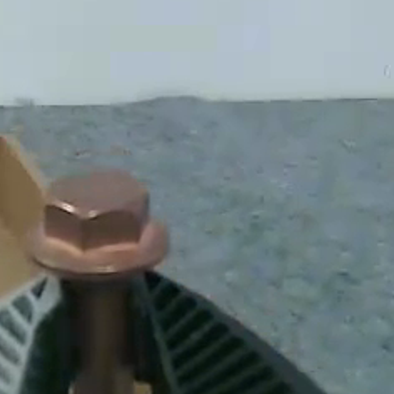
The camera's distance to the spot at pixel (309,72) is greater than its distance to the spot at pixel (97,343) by 558 millimetres.
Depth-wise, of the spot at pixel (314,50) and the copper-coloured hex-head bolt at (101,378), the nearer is the copper-coloured hex-head bolt at (101,378).
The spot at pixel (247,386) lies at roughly 93 millimetres from the camera.
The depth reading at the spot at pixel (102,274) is 107 millimetres.
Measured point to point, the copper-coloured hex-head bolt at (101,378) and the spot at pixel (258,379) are 36 millimetres apart.
